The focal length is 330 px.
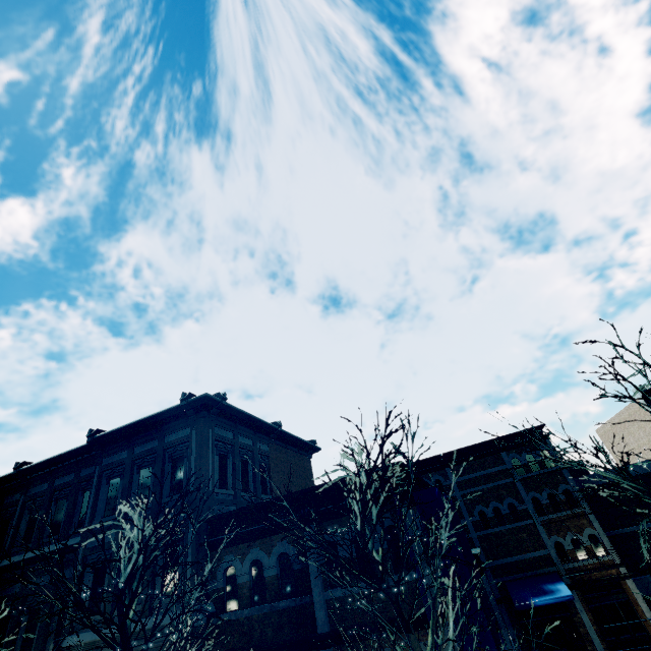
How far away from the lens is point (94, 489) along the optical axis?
13.6 meters

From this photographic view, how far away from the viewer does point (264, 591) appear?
995cm

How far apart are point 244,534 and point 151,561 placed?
5413 millimetres

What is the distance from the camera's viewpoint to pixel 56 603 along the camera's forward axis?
20.0ft

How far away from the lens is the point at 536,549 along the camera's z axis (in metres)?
20.2

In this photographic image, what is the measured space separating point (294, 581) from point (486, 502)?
1785 cm

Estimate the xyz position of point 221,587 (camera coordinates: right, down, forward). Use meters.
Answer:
(-3.30, 8.29, 10.30)

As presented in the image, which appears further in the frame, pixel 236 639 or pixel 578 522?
pixel 578 522

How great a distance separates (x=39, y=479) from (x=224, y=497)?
32.6 ft

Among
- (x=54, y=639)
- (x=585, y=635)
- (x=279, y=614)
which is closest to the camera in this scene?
(x=279, y=614)

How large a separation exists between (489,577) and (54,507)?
24274 mm

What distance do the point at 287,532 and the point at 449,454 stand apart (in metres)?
17.9

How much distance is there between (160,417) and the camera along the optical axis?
13.6 metres

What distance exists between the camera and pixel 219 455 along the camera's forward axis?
13586 mm

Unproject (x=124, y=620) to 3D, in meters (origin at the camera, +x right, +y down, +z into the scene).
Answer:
(-3.70, 5.44, 5.99)

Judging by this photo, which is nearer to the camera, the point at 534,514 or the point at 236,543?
the point at 236,543

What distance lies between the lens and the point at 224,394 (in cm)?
1400

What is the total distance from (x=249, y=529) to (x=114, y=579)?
4.72 metres

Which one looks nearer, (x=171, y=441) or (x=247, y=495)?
(x=171, y=441)

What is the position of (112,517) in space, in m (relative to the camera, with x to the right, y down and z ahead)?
(-8.32, 7.48, 12.70)

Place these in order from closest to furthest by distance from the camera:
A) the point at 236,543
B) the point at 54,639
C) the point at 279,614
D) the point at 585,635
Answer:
the point at 279,614, the point at 236,543, the point at 54,639, the point at 585,635

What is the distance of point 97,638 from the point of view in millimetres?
10305

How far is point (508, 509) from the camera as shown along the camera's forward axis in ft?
71.1
